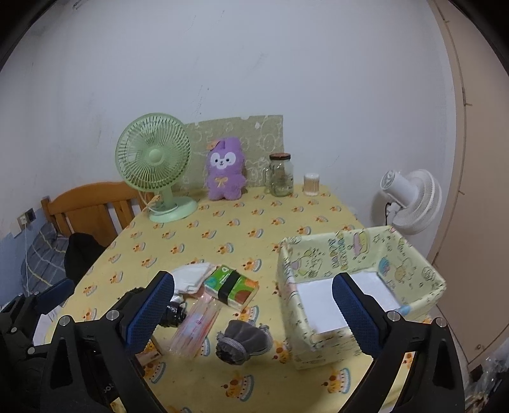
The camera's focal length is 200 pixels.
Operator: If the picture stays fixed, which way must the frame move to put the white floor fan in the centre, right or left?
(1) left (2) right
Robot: (2)
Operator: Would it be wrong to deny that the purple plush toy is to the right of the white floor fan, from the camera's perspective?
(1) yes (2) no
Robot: (2)
